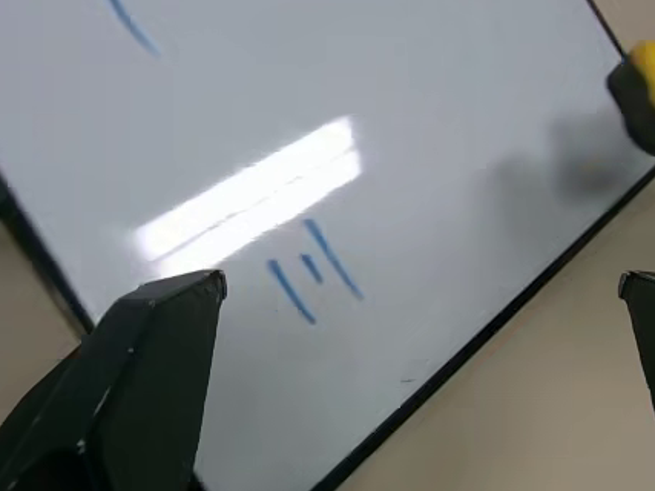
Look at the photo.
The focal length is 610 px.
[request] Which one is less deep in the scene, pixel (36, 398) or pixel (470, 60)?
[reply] Pixel (36, 398).
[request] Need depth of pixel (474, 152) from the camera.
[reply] 228 mm.
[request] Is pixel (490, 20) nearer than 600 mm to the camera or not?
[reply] Yep.
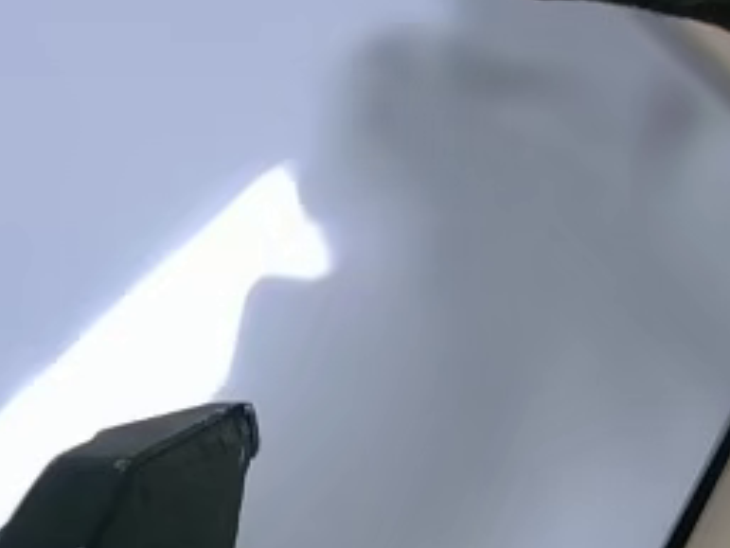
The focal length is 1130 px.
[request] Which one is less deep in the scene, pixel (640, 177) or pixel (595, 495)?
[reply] Pixel (595, 495).
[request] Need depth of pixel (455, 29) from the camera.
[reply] 279 mm.
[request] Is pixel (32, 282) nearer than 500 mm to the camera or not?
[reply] Yep.
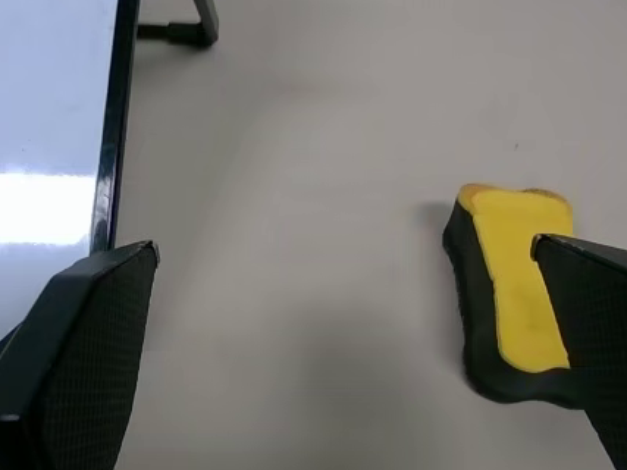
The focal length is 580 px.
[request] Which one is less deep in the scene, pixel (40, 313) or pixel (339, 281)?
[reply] Pixel (40, 313).
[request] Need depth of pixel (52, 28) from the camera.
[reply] 167 mm.
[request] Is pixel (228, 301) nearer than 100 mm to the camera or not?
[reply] Nope.
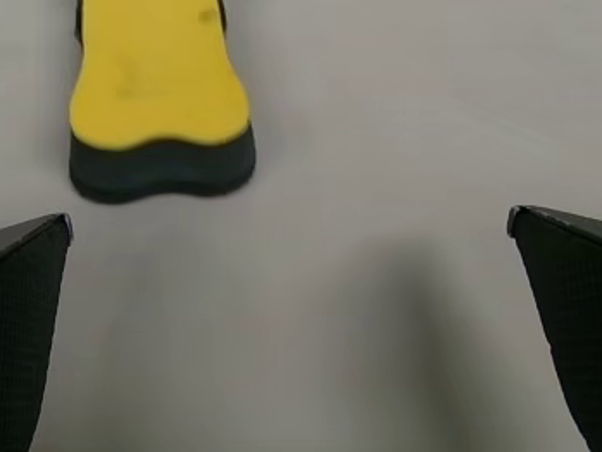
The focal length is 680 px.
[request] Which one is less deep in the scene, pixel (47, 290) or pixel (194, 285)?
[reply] Pixel (47, 290).
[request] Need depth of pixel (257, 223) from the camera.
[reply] 137 mm.
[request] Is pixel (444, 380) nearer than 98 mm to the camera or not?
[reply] Nope.
